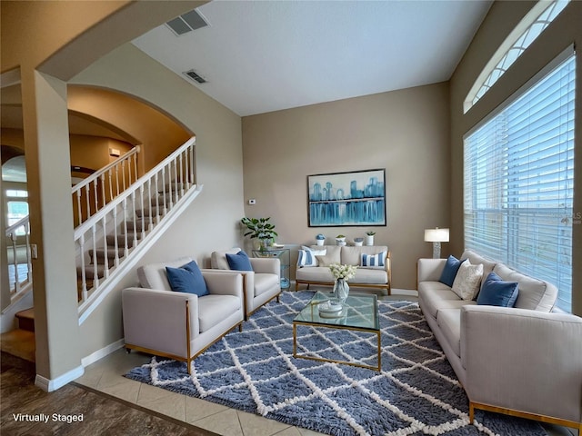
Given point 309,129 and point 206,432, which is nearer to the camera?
point 206,432

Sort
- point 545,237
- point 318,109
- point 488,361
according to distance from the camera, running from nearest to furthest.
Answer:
point 488,361, point 545,237, point 318,109

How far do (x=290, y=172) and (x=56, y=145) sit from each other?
3535mm

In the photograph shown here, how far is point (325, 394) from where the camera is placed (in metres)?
1.98

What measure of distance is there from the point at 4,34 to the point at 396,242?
5.22 m

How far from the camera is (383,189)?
455 cm

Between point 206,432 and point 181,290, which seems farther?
point 181,290

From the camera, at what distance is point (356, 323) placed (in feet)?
7.77

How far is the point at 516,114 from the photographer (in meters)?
2.43

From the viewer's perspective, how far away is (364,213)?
4699 millimetres

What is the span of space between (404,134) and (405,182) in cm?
79

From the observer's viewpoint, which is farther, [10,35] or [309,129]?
[309,129]

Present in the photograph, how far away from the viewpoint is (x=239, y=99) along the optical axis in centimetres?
461

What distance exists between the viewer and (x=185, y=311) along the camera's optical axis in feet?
7.53

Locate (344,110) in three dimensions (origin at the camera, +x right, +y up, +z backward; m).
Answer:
(0.96, 1.94, -4.74)

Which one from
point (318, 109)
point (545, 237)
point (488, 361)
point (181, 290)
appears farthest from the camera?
point (318, 109)

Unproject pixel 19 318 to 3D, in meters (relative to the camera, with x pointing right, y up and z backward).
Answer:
(-3.26, -1.21, -3.15)

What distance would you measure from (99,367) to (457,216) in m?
4.70

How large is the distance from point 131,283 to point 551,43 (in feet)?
14.0

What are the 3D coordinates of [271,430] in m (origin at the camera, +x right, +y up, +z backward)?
(-0.13, -1.36, -1.68)

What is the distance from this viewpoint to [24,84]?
214 centimetres

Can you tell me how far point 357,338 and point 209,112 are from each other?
4.09 m

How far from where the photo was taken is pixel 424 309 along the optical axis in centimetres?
312
